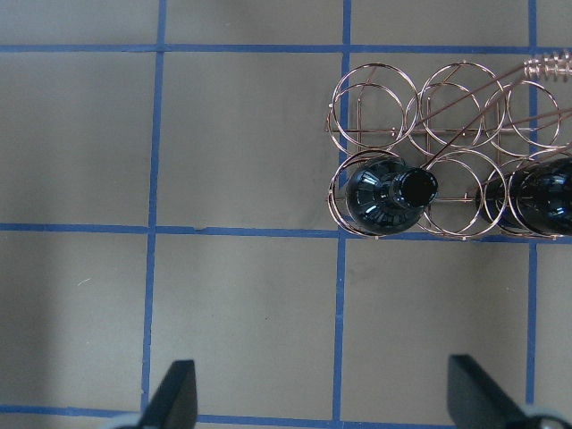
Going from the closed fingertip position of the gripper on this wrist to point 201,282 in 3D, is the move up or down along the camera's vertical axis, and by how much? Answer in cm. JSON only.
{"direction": "down", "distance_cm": 3.1}

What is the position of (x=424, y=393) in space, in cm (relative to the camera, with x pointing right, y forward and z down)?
(16.7, 51.6, 22.8)

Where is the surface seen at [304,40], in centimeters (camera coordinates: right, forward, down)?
(1.7, 53.4, -22.1)

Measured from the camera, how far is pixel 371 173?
1.173 ft

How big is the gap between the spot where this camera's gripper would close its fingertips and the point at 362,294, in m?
0.374

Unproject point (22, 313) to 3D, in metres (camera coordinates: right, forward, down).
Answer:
(-0.353, 0.540, 0.133)

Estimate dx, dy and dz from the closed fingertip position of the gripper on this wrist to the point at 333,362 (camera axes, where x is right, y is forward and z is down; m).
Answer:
(0.043, 0.363, 0.131)

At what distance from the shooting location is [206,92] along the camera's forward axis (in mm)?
537

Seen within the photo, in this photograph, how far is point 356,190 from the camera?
0.368 meters

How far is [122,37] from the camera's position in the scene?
54.3 centimetres

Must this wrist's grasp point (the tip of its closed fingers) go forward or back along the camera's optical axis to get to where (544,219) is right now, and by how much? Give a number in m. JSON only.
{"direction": "forward", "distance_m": 0.213}

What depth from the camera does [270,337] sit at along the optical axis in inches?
20.73

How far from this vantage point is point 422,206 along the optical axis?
272 millimetres

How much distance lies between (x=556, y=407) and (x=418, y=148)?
0.366 m

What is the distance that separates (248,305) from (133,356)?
6.41 inches

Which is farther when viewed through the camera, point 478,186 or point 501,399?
point 478,186

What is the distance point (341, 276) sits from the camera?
20.65 inches

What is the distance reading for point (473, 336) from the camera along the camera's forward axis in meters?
0.516

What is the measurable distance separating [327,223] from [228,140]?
16.7 centimetres

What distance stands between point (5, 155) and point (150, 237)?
0.225 metres

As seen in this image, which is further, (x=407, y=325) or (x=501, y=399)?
(x=407, y=325)

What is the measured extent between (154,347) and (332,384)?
0.234m

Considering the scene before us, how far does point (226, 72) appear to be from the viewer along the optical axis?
53.7cm

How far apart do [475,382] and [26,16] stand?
670 mm

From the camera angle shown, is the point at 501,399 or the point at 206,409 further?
the point at 206,409
